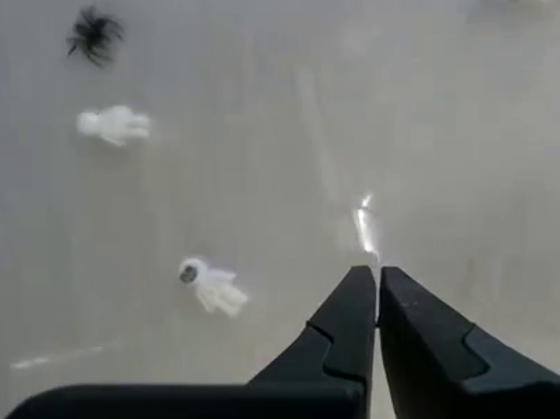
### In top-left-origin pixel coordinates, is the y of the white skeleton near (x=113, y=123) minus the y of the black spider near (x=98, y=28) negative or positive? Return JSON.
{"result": "positive"}

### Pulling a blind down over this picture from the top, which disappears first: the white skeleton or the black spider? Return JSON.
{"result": "the black spider"}

